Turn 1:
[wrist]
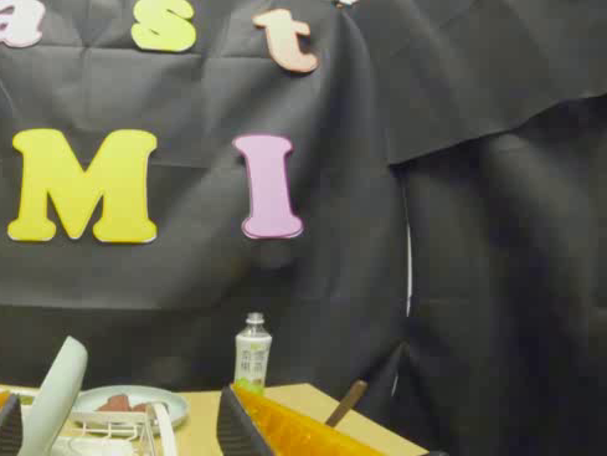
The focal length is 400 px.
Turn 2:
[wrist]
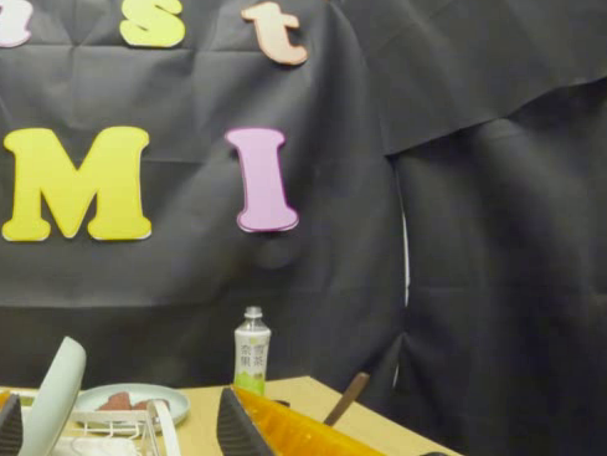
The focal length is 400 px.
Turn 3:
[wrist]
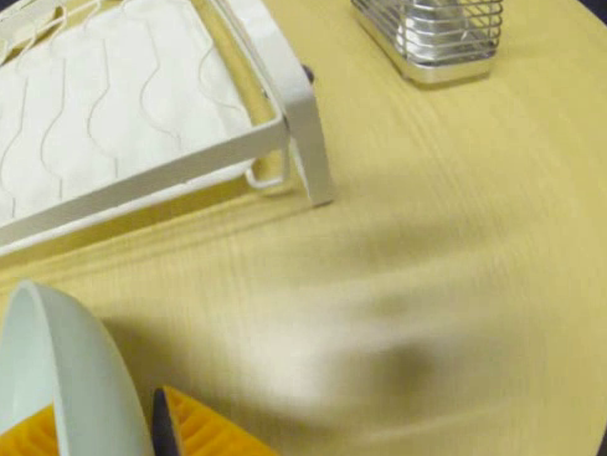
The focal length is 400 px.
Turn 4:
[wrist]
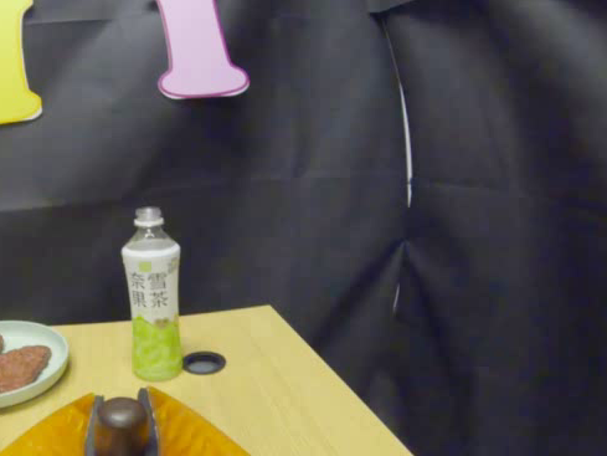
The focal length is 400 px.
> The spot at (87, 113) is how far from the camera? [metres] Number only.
0.569
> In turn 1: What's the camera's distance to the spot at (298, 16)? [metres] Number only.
1.219
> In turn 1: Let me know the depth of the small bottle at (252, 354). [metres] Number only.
0.616
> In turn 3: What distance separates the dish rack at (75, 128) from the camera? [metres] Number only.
0.250
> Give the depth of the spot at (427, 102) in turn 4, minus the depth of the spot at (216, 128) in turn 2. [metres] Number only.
-0.216
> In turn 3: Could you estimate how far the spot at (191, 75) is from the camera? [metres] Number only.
0.255
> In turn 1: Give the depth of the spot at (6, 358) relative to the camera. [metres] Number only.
0.652
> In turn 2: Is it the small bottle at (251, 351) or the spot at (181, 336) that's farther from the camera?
spot at (181, 336)
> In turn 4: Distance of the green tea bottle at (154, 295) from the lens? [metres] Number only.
0.366
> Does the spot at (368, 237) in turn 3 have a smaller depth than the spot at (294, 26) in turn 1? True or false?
True
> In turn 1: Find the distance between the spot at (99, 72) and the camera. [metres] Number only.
0.858
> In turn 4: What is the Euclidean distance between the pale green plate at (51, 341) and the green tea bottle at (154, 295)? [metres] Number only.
0.207
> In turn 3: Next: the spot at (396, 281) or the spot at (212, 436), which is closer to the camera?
spot at (212, 436)
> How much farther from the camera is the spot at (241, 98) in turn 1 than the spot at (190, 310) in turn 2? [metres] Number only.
0.165
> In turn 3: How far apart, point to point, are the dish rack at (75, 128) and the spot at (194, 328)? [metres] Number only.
0.192
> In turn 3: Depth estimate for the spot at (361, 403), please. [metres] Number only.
0.164
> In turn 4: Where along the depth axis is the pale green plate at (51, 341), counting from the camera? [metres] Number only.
0.425
